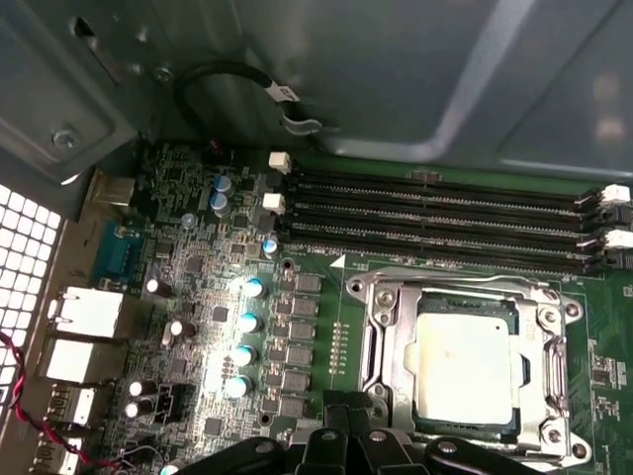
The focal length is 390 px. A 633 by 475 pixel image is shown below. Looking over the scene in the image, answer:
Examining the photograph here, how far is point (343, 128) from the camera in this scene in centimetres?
17.8

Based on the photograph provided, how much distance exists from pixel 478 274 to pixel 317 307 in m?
0.07

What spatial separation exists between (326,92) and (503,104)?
0.07m

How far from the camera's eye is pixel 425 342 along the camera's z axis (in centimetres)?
16.1

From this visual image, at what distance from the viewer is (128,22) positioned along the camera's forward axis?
4.87 inches

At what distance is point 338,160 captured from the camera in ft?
0.63

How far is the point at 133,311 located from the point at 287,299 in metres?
0.06

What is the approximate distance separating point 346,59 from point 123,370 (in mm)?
155

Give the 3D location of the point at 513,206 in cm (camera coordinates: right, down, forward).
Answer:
(9.2, -1.7, 18.1)

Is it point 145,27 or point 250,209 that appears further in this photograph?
point 250,209

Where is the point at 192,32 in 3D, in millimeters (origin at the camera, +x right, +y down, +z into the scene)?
(-42, -71, 130)

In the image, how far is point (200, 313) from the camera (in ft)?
0.57

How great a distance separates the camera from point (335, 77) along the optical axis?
0.483 feet

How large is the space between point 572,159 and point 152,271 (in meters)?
0.20

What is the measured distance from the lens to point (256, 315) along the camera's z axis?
17.3 cm

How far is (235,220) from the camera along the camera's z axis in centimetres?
18.6

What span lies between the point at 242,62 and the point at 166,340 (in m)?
0.12

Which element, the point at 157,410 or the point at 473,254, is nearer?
the point at 157,410

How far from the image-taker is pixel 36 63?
0.337 ft

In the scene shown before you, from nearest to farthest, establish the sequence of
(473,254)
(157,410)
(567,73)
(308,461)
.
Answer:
1. (308,461)
2. (567,73)
3. (157,410)
4. (473,254)

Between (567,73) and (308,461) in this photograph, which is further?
(567,73)

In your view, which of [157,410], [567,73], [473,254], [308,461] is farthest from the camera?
[473,254]

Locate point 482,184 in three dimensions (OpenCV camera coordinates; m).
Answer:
(0.079, -0.028, 0.186)
